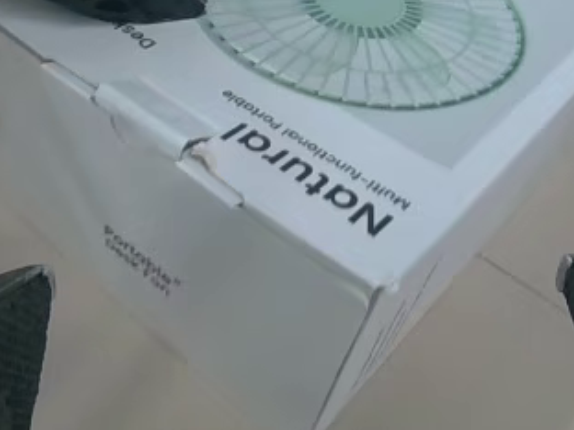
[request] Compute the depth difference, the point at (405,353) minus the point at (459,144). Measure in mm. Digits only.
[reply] 62
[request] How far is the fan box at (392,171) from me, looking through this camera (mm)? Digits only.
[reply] 181
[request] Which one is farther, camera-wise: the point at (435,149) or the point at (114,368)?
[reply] point at (114,368)
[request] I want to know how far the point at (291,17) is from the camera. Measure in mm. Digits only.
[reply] 223
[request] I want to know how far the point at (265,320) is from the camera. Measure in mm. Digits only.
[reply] 189
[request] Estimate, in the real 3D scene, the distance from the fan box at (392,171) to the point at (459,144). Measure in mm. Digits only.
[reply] 23
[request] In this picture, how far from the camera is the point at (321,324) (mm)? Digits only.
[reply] 173
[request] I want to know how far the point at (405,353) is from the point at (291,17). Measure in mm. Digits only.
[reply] 121
